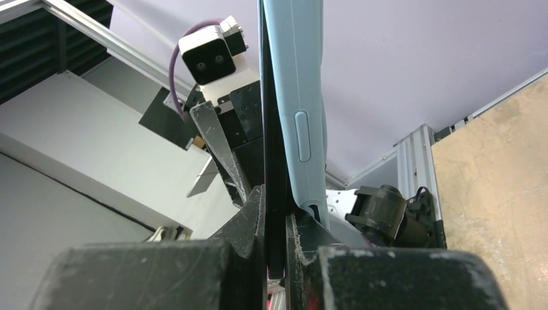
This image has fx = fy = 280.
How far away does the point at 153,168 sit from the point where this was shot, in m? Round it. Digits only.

2.69

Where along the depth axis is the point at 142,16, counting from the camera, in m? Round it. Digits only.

0.76

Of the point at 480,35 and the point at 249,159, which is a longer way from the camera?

point at 480,35

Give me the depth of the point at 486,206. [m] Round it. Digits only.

0.43

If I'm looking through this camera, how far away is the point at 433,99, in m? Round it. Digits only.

0.61

